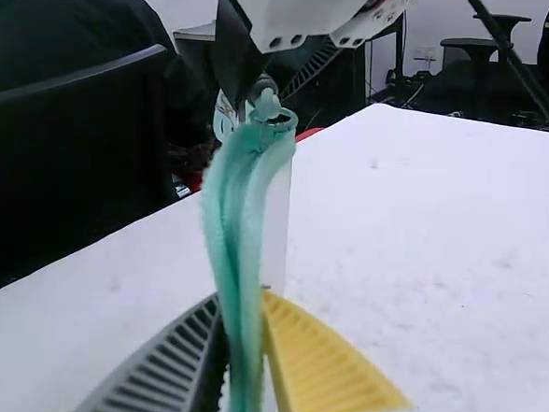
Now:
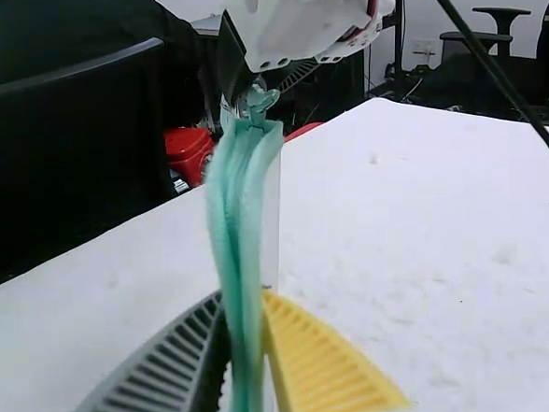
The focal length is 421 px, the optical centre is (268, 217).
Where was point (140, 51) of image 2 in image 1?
[142, 57]
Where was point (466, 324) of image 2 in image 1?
[467, 329]
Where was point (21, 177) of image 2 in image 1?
[23, 181]
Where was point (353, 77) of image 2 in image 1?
[354, 82]
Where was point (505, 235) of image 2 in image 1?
[506, 240]
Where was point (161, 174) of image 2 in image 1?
[162, 178]
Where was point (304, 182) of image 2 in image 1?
[305, 187]
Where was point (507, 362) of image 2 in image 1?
[508, 367]
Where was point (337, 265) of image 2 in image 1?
[338, 269]
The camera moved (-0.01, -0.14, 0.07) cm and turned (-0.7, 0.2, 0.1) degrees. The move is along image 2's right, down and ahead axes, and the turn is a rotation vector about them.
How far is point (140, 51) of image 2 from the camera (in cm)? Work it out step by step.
Same point in image 1: (142, 57)
Lens distortion: small
Corrected for the turn = (142, 57) rotated by (0.7, -0.2, -0.1) degrees = (140, 51)
Shift in x = 140 - 140 = 0 px, too small to triangulate
Depth ~ 66.2 cm
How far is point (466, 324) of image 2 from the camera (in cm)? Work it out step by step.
Same point in image 1: (467, 329)
Lens distortion: small
Corrected for the turn = (467, 329) rotated by (0.7, -0.2, -0.1) degrees = (465, 323)
Shift in x = 465 - 466 = -1 px, too small to triangulate
Depth ~ 31.9 cm
